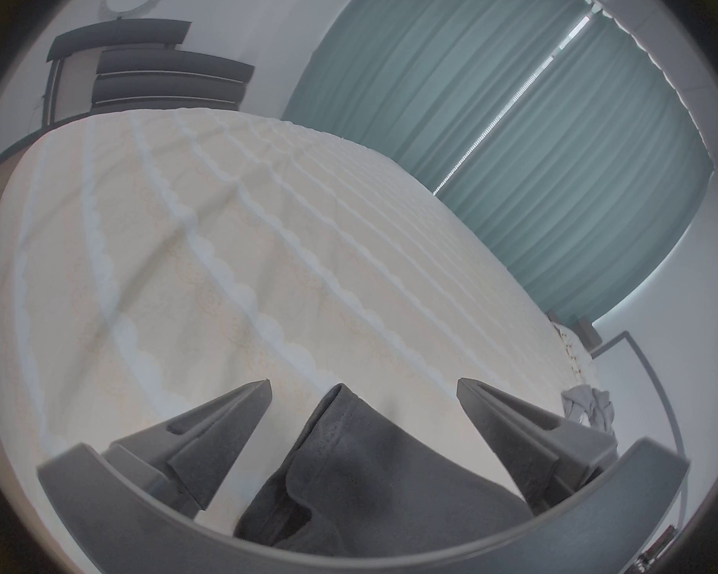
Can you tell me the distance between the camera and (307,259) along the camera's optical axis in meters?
0.190

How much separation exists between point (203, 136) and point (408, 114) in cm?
150.3

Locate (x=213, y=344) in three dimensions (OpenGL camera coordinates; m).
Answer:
(-0.088, -0.035, -0.103)

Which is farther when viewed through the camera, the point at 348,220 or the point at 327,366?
the point at 348,220

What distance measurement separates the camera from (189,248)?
125 mm

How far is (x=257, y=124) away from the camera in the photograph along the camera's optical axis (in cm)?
33.8

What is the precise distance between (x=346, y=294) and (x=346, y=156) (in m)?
0.529

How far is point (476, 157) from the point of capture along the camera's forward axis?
3.561 ft

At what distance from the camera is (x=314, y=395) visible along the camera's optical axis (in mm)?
120

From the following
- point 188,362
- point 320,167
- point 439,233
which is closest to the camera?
point 188,362

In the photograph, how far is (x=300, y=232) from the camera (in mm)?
207

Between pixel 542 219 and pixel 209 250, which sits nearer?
pixel 209 250

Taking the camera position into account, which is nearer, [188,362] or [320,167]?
[188,362]

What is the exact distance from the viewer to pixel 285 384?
11.5cm

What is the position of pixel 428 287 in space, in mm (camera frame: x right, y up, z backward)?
(102, 0, -290)

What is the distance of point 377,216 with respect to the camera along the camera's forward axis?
1.160 feet

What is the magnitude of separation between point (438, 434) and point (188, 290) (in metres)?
0.222

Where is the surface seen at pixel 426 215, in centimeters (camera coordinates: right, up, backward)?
(20.8, 21.9, -58.4)

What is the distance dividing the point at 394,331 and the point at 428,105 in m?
1.628

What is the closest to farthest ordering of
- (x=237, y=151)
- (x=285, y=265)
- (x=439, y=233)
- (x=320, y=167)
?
(x=285, y=265) < (x=237, y=151) < (x=320, y=167) < (x=439, y=233)

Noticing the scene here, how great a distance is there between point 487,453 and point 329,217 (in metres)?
0.336

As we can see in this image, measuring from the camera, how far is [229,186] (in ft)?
0.604

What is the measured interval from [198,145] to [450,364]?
42.8 centimetres
